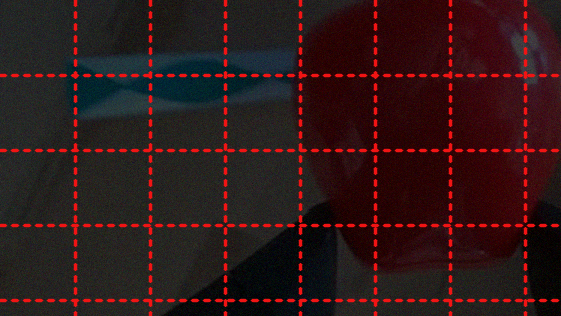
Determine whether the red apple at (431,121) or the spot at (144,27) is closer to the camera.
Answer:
the red apple at (431,121)
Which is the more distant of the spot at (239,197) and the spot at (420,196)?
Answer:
the spot at (239,197)
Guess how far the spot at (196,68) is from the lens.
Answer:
14.0 centimeters
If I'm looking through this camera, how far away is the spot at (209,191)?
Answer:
14.7 centimeters
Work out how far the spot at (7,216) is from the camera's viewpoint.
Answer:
16.0 centimeters
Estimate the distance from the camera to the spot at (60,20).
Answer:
14.9 centimeters
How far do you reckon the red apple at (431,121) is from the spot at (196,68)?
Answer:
7.5 centimeters
